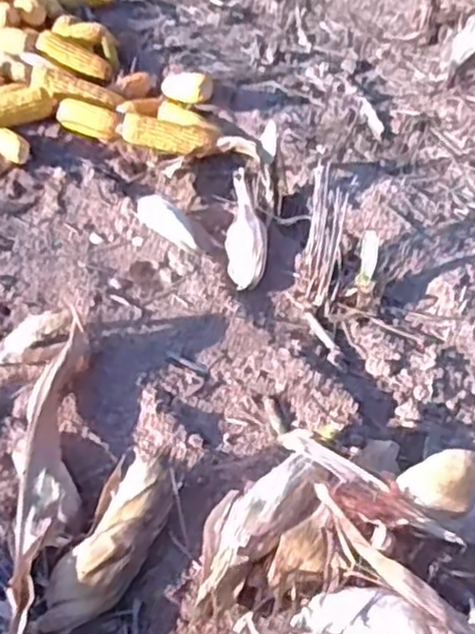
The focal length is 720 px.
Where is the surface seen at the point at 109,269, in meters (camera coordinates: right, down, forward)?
(-0.210, -0.075, 1.207)

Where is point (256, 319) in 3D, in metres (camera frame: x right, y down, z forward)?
(0.030, 0.005, 1.134)

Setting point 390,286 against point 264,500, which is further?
point 390,286

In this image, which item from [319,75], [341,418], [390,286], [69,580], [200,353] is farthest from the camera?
[319,75]

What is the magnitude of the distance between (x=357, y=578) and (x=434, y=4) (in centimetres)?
135.7

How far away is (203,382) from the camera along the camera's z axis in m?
1.034

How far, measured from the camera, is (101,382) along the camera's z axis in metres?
1.029

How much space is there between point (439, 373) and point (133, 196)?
613 mm

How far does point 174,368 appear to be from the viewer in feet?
3.420

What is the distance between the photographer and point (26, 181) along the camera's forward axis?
1.356 metres

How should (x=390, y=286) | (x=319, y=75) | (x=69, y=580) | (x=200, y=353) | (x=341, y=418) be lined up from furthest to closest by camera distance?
(x=319, y=75) → (x=390, y=286) → (x=200, y=353) → (x=341, y=418) → (x=69, y=580)

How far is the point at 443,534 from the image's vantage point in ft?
2.551

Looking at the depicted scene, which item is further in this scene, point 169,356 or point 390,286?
point 390,286

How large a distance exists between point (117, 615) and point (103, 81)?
1120 mm

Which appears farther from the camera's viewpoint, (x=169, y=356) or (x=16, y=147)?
(x=16, y=147)

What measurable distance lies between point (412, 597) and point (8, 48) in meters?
1.400

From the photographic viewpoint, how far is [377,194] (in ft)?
4.431

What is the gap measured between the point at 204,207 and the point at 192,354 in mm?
337

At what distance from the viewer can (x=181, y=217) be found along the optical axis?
1253 mm

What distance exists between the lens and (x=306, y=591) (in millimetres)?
784

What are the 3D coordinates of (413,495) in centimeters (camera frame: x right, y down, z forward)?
(20.4, 20.6, 80.8)

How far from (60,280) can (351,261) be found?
1.593ft

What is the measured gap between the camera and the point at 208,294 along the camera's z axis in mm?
1162
